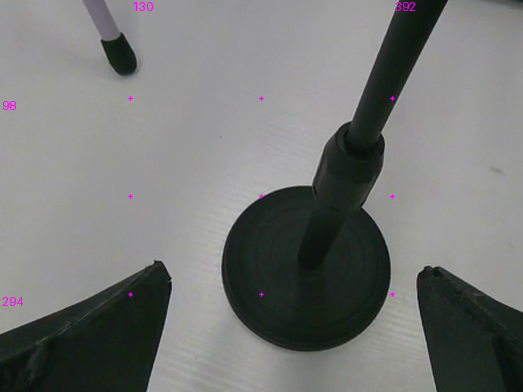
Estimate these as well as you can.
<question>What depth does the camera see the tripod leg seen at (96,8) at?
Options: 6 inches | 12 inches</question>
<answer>12 inches</answer>
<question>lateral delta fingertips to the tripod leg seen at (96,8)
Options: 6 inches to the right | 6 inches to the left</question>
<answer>6 inches to the left</answer>
